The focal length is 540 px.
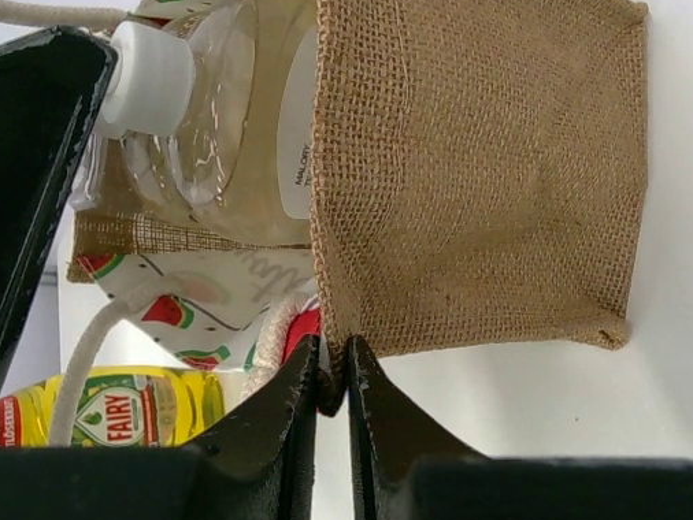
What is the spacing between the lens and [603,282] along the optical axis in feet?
0.677

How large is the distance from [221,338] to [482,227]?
0.129m

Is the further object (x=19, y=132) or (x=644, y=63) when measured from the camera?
(x=644, y=63)

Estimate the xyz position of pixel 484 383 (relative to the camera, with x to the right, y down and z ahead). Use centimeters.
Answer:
(6.6, 5.9, 25.6)

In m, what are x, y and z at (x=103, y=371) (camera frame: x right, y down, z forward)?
(-0.192, 0.088, 0.421)

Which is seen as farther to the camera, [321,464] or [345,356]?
[321,464]

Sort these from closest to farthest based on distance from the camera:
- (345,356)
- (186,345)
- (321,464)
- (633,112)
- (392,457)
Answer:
(392,457)
(345,356)
(633,112)
(186,345)
(321,464)

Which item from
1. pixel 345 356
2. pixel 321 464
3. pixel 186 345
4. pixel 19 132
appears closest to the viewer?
pixel 19 132

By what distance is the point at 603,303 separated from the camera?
20.7 centimetres

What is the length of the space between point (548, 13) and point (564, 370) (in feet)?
0.463

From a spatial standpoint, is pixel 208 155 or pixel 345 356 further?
pixel 208 155

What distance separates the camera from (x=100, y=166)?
24.3 centimetres

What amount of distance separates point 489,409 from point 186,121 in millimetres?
184

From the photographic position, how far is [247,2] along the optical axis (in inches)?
7.63

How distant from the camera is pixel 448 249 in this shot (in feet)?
0.546

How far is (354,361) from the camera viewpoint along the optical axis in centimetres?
12.1

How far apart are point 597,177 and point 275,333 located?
13.3cm

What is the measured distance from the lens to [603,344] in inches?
8.22

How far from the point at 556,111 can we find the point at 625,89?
0.044 meters

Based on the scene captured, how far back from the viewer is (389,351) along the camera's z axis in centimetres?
15.4

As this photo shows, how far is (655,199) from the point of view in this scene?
207 mm

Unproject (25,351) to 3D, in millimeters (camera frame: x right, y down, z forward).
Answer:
(-579, 164, 955)

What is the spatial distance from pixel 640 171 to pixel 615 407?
9.3cm
